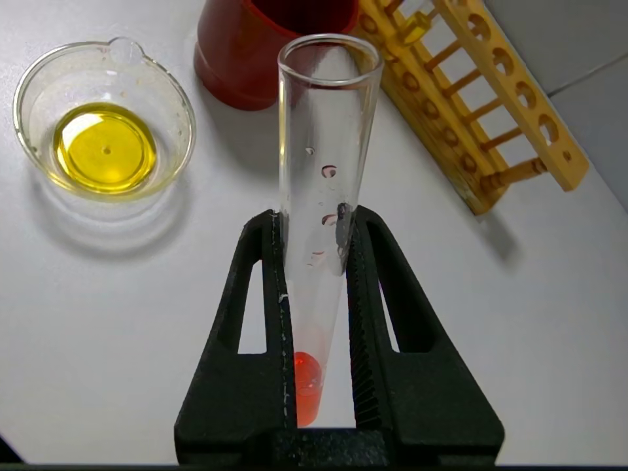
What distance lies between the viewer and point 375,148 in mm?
354

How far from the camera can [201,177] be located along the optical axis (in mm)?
271

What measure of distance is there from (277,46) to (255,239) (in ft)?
0.463

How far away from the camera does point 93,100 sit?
0.243 metres

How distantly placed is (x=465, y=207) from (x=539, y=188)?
0.116 m

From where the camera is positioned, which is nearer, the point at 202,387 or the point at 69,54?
the point at 202,387

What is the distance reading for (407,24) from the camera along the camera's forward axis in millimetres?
341

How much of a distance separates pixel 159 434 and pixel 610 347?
447 mm

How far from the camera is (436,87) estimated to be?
1.268ft

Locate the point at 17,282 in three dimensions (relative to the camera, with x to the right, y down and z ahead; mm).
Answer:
(-152, 24, 205)

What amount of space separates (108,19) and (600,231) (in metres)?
0.520

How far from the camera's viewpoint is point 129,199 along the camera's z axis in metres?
0.219

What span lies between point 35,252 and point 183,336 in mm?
92

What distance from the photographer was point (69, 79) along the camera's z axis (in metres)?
0.225

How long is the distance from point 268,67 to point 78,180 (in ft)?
0.414

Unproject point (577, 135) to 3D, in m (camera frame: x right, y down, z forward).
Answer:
(0.300, -0.115, 0.513)

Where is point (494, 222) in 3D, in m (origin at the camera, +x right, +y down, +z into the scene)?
(0.165, -0.012, 0.408)

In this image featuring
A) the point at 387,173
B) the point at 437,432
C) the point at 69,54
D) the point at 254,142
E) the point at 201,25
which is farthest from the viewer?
the point at 387,173

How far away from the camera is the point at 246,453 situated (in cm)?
7.5

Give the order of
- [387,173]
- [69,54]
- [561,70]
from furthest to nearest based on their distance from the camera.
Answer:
[561,70]
[387,173]
[69,54]

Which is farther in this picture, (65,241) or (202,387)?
(65,241)

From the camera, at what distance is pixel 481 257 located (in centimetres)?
38.8

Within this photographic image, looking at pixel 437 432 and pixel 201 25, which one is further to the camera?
pixel 201 25
